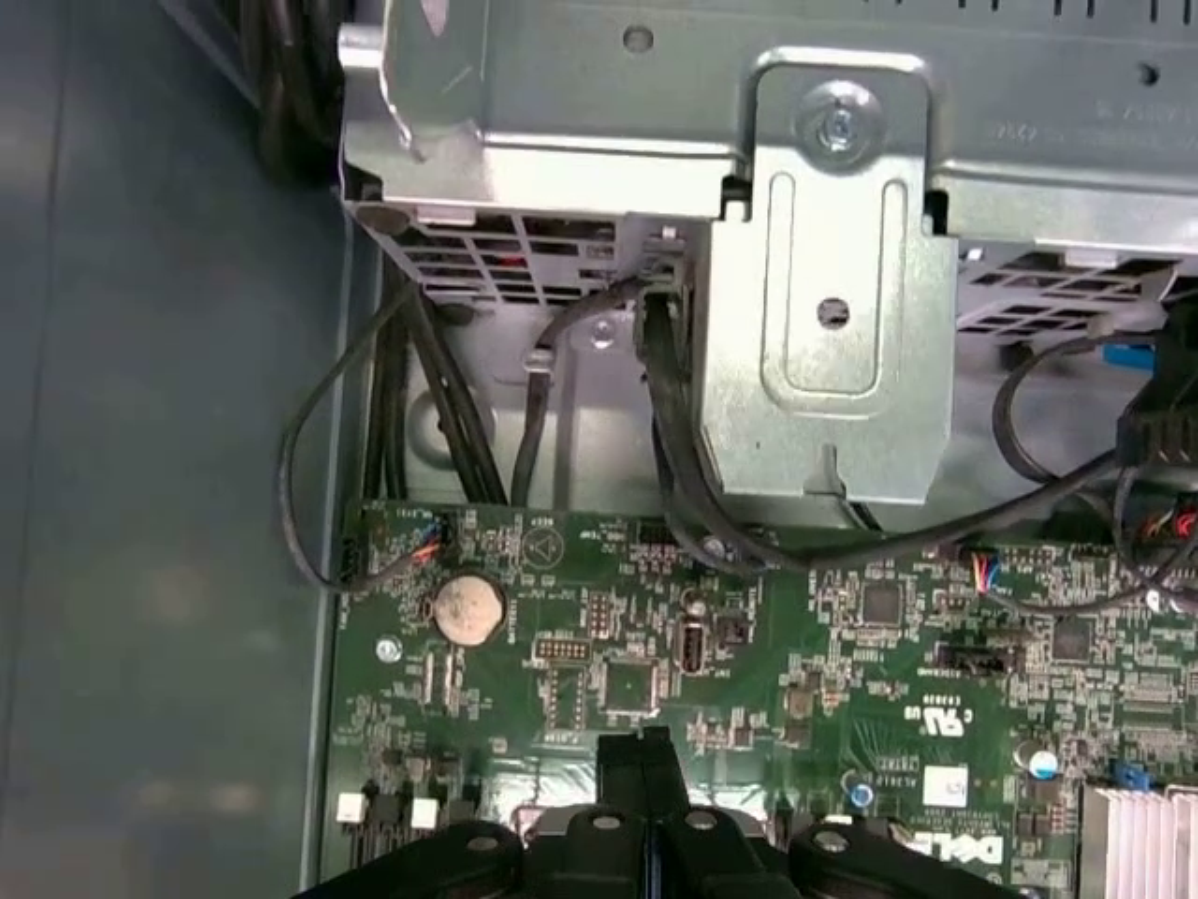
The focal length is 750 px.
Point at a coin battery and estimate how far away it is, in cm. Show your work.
Position in the image: (465, 604)
Edge pixels: (444, 637), (492, 577)
Span in the image = sqrt((492 - 444)**2 + (637 - 577)**2) = 77 px
Real span ~ 2.2 cm
Distance = focal length * real span / span in the image = 750 * 2.2 / 77 = 21.4 cm
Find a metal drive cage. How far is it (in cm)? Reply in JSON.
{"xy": [824, 246], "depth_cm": 14.2}
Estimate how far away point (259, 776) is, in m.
0.181
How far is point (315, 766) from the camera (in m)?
0.215
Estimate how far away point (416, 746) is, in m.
0.221
